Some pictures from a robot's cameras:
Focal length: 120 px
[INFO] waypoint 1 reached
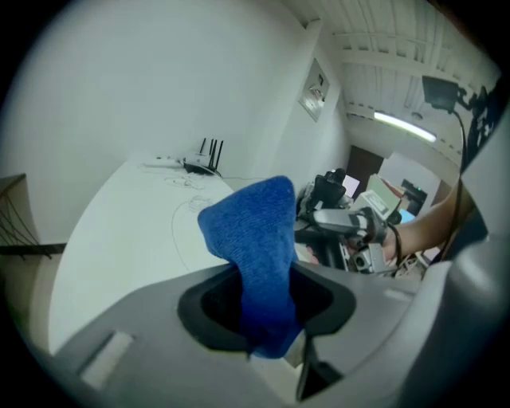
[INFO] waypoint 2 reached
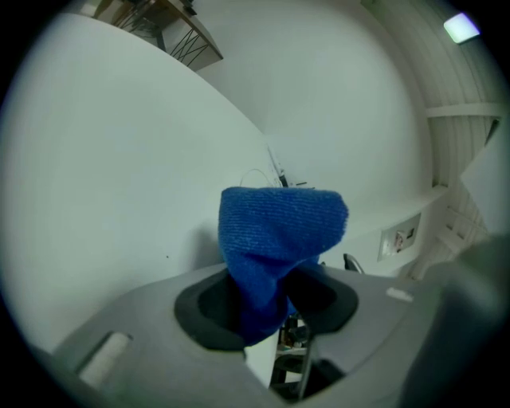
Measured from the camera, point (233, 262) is 7.5 cm away.
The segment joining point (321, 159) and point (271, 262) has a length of 103.7 cm.
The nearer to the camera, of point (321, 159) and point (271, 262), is point (271, 262).
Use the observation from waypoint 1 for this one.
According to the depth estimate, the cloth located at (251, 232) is 8.0 cm from the camera.
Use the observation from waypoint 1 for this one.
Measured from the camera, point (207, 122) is 71.0 cm away.
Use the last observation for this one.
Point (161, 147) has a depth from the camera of 9.2 cm.
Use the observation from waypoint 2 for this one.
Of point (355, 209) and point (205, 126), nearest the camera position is point (205, 126).
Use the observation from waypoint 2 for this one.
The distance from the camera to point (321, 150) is 86.4 cm.
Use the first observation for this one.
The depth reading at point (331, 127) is 175.5 cm.
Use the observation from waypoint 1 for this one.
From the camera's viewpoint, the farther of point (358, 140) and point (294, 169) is point (358, 140).
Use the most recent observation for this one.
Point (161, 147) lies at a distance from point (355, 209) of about 133.2 cm.
